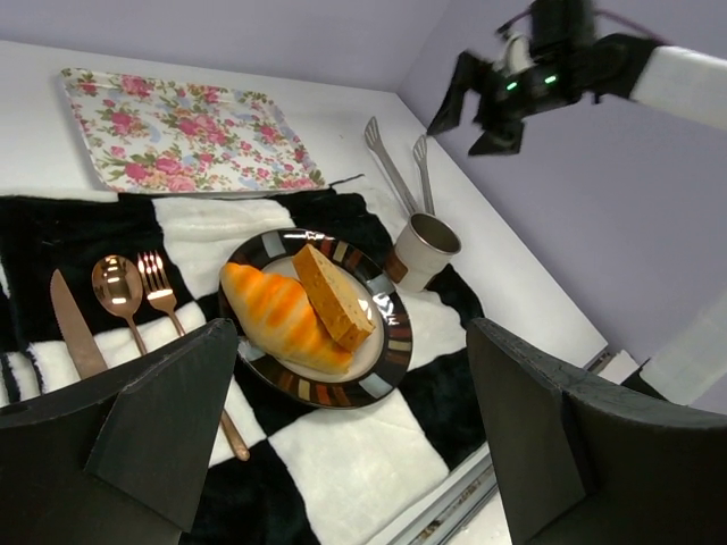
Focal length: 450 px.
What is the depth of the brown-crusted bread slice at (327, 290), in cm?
45.0
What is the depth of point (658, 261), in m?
0.734
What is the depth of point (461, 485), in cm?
45.6
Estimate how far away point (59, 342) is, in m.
0.339
